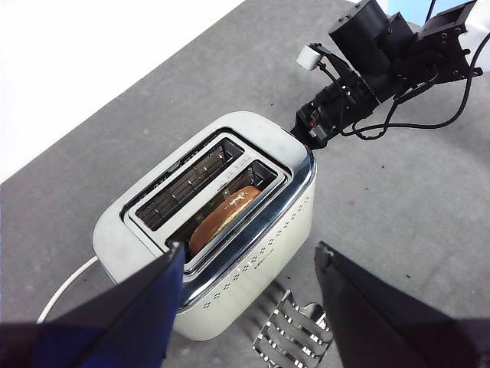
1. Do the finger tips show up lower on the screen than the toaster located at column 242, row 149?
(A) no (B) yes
(B)
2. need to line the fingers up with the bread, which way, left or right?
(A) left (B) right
(A)
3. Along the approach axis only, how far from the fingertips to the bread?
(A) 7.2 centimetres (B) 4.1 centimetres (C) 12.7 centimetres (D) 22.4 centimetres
(D)
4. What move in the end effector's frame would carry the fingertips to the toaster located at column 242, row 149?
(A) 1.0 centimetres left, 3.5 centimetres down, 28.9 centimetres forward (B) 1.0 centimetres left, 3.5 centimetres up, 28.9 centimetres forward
(A)
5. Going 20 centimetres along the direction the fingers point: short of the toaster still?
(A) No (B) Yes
(B)
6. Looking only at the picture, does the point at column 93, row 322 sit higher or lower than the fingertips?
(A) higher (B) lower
(B)
